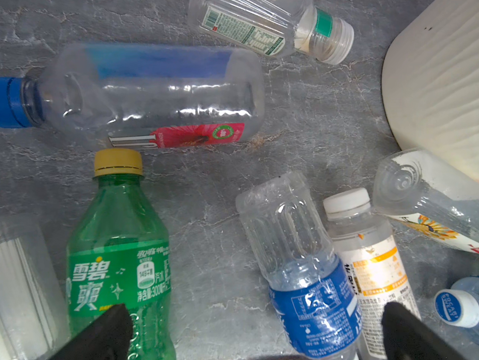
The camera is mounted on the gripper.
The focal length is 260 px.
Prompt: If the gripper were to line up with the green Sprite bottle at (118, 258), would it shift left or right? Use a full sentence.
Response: The lateral correction needed for the green Sprite bottle at (118, 258) is to the left.

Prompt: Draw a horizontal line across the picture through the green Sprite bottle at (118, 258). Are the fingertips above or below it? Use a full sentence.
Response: In the picture, the fingertips are below the green Sprite bottle at (118, 258).

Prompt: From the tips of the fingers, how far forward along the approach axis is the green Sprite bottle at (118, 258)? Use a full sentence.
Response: Measured along the approach axis, the fingertips are short of the green Sprite bottle at (118, 258) by 2.0 in.

